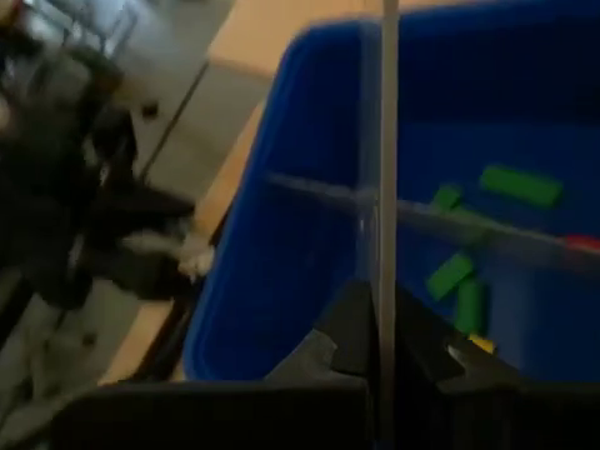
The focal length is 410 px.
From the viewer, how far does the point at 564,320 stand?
16.09 inches

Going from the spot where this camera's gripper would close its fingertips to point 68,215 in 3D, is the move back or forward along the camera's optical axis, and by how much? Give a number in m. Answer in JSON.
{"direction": "forward", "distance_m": 0.245}

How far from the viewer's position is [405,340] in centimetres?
7.1

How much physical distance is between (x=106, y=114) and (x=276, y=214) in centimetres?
22.0

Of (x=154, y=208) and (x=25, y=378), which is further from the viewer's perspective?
(x=25, y=378)

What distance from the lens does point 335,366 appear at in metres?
0.06

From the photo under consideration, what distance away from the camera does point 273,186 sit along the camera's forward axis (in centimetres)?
51.7

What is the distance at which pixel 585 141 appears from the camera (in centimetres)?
44.1

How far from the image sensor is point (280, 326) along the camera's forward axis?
0.55 metres

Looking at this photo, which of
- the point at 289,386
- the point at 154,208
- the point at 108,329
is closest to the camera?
the point at 289,386

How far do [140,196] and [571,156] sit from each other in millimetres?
469

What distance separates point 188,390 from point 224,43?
1.07m

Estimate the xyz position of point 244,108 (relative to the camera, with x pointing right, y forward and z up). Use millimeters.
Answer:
(-304, 2300, 651)

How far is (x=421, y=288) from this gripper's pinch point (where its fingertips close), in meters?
0.44

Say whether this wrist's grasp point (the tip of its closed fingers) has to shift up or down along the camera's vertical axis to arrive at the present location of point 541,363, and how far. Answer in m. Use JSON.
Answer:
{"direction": "down", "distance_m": 0.129}

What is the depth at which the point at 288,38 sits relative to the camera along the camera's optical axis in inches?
33.34

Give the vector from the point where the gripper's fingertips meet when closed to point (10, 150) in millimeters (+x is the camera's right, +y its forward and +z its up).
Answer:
(-251, 236, 78)

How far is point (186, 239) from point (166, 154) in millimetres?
1953

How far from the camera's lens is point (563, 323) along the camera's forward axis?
409mm

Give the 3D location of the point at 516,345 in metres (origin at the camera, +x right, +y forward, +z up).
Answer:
(0.242, 0.431, -0.135)

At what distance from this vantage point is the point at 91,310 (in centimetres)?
244.1

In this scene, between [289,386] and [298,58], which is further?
[298,58]

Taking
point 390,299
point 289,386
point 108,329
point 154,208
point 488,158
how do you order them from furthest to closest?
point 108,329 > point 488,158 > point 154,208 > point 390,299 > point 289,386

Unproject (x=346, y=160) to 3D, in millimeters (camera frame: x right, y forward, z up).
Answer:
(68, 581, 92)

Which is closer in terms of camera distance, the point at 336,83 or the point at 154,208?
the point at 154,208

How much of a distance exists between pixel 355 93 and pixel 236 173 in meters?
0.37

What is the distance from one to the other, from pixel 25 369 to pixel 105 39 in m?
2.73
